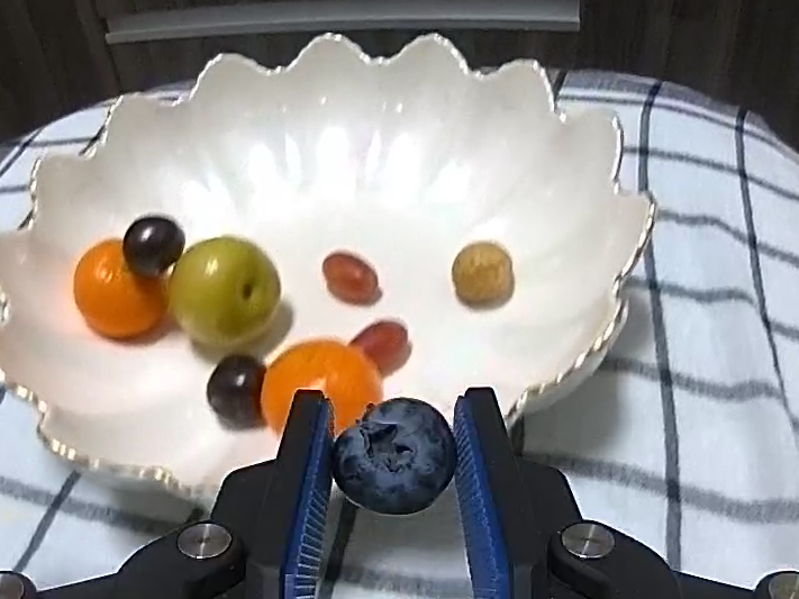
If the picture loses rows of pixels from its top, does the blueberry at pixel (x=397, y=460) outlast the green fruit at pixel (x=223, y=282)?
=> Yes.
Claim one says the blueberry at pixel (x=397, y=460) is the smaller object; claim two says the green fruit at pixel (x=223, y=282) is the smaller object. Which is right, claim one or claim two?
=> Claim one.
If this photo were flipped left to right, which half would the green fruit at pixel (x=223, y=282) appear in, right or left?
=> Right.
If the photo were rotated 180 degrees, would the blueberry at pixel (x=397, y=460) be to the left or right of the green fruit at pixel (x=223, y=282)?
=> Left.
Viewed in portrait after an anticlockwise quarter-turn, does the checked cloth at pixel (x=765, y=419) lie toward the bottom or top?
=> Top.
